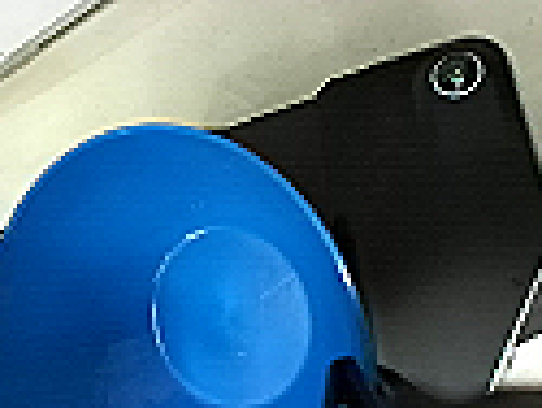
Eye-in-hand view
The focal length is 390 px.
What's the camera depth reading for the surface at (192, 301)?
roughly 20 centimetres

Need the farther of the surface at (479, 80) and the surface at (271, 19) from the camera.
the surface at (271, 19)

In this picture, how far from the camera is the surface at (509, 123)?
roughly 39 centimetres

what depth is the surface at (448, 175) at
roughly 41 centimetres

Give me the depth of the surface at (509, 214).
roughly 37 centimetres

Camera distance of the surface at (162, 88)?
roughly 107 centimetres

